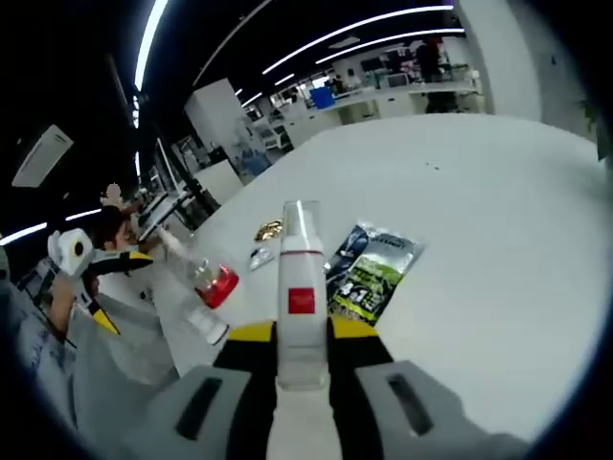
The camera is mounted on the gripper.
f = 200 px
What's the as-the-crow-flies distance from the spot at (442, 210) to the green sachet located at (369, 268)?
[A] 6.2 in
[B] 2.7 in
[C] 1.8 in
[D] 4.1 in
A
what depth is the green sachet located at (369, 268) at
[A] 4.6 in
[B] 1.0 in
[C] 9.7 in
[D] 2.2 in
C
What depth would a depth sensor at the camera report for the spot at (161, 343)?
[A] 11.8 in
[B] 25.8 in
A
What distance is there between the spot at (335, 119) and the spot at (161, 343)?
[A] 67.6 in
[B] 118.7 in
B
